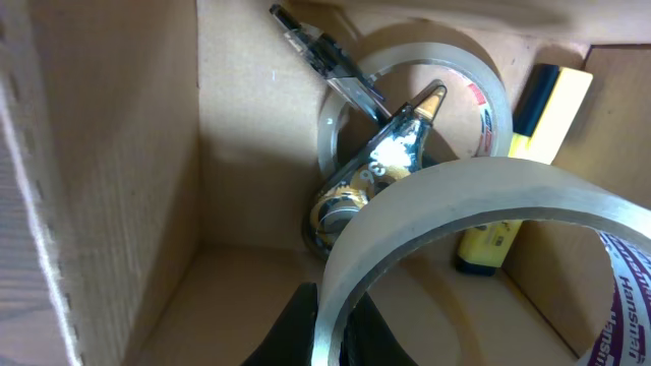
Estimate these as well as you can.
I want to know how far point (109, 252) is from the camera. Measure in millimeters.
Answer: 93 mm
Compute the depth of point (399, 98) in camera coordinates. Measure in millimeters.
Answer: 160 mm
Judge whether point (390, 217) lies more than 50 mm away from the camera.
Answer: yes
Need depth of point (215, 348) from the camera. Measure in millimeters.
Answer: 119 mm
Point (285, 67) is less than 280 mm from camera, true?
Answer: yes
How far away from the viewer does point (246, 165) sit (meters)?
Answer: 0.171 m
